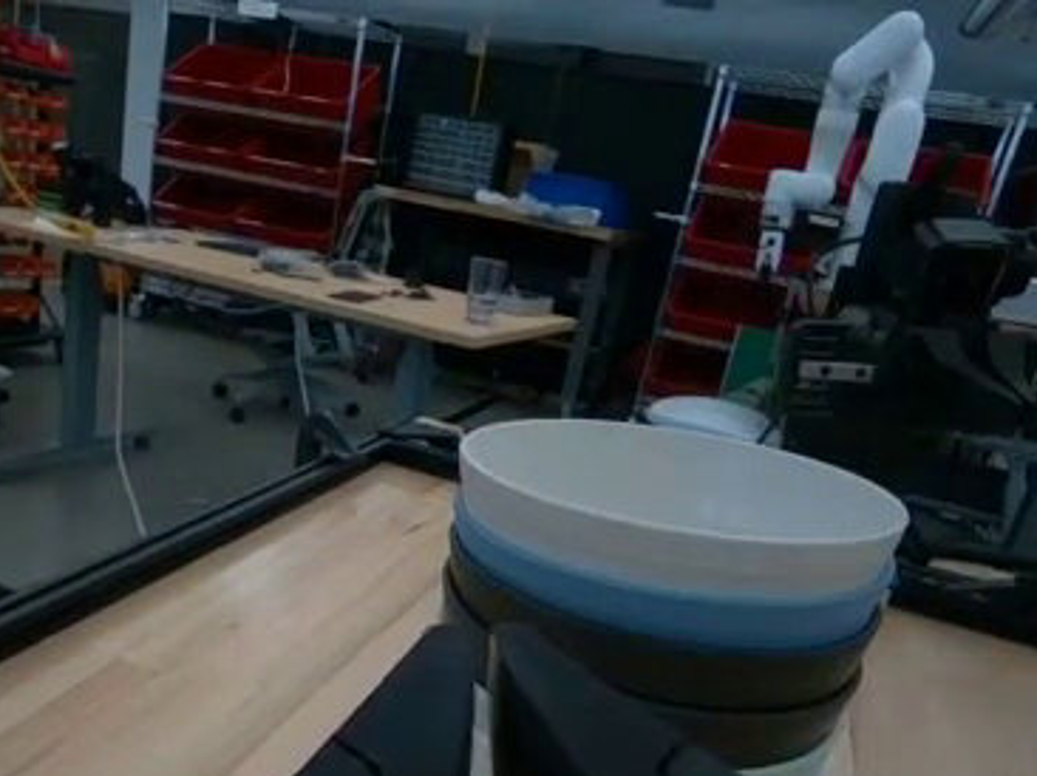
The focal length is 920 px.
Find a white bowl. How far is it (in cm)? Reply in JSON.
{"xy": [701, 499], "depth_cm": 34.9}
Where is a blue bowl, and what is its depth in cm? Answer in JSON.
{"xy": [701, 618], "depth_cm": 26.2}
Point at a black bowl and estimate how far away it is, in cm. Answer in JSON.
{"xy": [675, 675], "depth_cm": 26.6}
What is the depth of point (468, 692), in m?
0.087
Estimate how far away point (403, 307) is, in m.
2.413
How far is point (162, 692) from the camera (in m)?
0.427
